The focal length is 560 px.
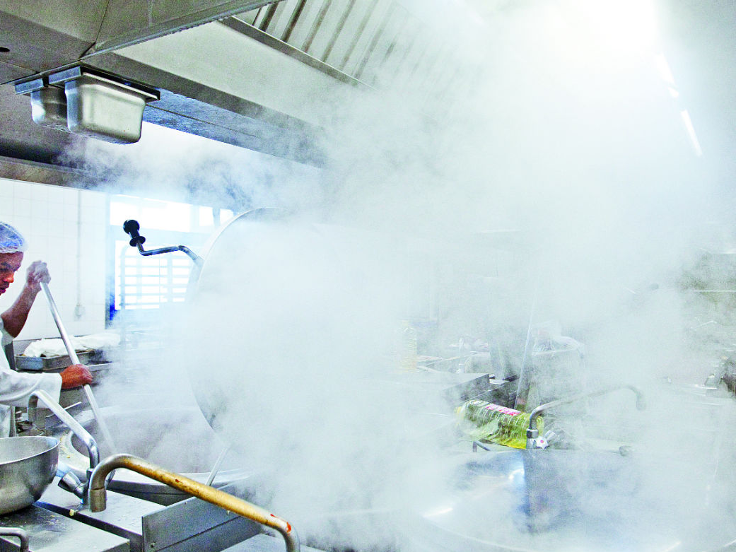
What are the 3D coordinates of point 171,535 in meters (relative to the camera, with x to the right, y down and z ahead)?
(-0.44, 0.59, 1.27)

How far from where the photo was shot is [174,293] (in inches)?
238

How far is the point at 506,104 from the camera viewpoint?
1.49 metres

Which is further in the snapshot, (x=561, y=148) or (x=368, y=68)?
(x=561, y=148)

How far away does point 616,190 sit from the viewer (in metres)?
1.98

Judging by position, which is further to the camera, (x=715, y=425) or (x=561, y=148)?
(x=715, y=425)

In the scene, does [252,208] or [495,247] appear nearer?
[252,208]

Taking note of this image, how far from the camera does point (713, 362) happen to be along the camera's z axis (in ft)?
12.6

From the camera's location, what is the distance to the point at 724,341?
202 inches

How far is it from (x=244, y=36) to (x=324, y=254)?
2.59ft

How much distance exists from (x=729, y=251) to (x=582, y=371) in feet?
3.88

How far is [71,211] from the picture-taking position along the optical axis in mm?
5770

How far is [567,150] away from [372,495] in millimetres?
1142

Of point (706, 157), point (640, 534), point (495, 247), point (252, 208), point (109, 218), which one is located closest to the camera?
point (640, 534)

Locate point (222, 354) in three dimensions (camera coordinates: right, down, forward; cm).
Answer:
(-38, 21, 150)

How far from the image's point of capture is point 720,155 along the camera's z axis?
144 cm

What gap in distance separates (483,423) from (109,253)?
16.8ft

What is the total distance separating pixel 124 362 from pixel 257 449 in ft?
9.83

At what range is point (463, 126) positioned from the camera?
1.61m

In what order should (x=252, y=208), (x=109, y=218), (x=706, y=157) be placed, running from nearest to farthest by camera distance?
(x=706, y=157) < (x=252, y=208) < (x=109, y=218)

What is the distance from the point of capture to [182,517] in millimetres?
1301

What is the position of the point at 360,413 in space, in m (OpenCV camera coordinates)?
(-0.02, 0.44, 1.80)

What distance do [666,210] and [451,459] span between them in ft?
4.16
